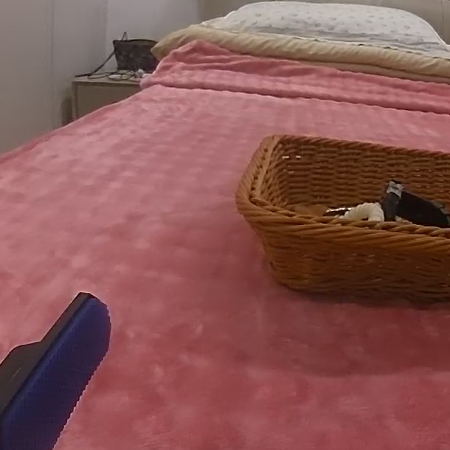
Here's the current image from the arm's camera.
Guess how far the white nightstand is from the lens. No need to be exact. roughly 1644 mm
